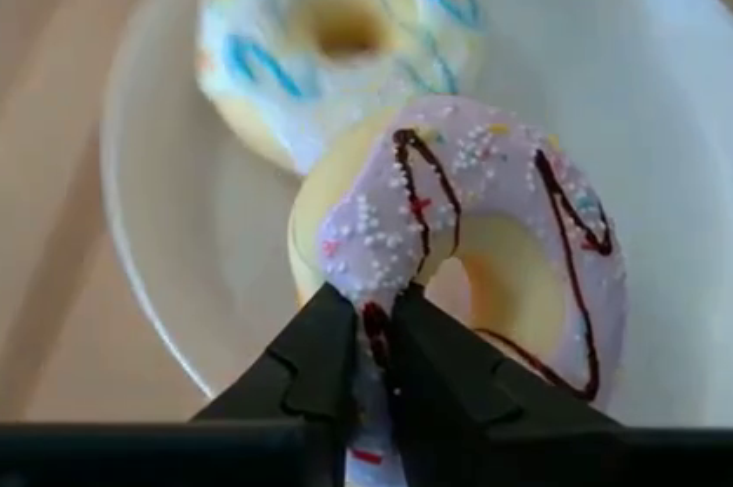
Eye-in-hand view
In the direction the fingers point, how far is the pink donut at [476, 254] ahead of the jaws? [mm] 11 millimetres
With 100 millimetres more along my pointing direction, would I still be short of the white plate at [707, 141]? nope
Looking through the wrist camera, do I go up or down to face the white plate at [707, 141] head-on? up
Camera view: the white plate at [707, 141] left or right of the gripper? right
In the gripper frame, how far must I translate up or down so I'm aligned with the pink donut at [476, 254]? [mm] 8 millimetres up
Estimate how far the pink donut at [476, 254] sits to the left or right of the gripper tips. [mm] 21 millimetres right
